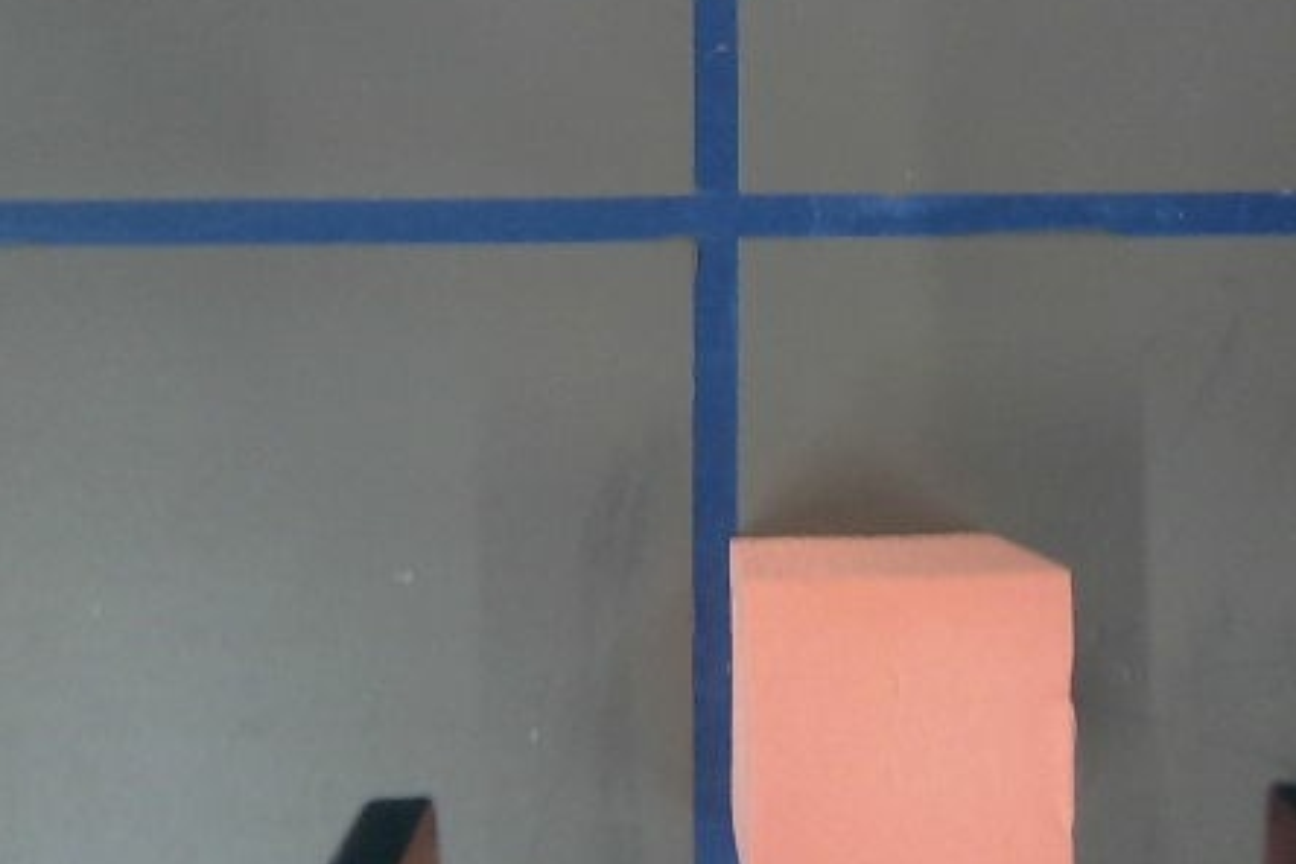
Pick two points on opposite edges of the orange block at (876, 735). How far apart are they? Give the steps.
True span ≈ 6.0 cm
Endpoints: (734, 735), (1072, 735)
Span in pixels = 1072 − 734 = 338 px
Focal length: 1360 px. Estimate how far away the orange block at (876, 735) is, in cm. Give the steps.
Distance from the camera = focal length × true span ÷ span in pixels = 1360 × 6.0 ÷ 338 = 24.1 cm
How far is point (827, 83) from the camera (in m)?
0.303
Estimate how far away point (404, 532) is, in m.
0.298
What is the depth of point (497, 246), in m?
0.301
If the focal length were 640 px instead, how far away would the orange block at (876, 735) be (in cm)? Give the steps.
Distance from the camera = focal length × true span ÷ span in pixels = 640 × 6.0 ÷ 338 = 11.4 cm
